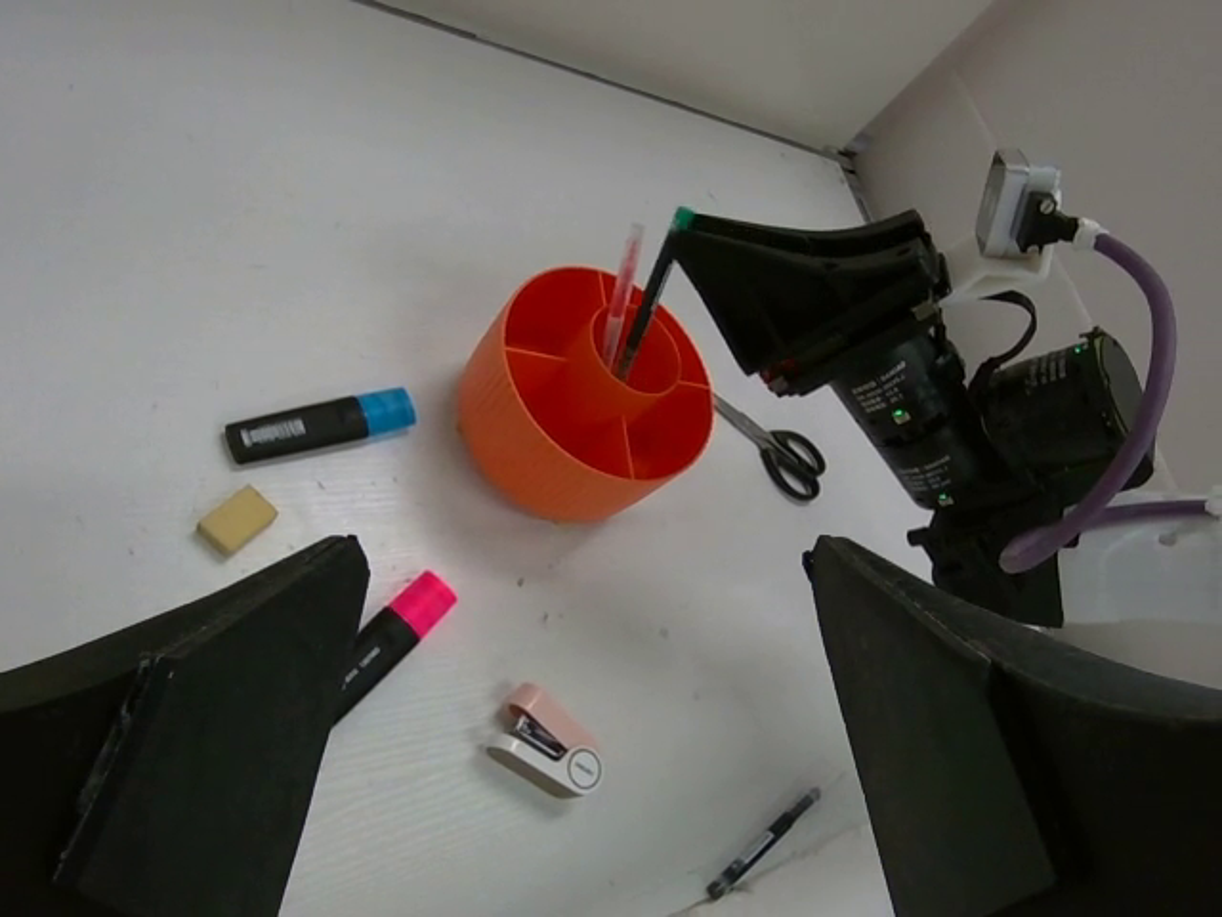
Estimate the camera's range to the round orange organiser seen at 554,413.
approximately 446 millimetres
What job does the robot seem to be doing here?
It seems to be tidying stationery by putting pens into a holder.
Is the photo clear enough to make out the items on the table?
Yes, the scene is bright and the items are easy to make out, though the image is a little soft.
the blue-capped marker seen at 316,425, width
approximately 27 millimetres
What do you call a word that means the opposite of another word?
It is called an antonym.
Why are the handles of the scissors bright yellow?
The scissors' handles aren't yellow; they are black.
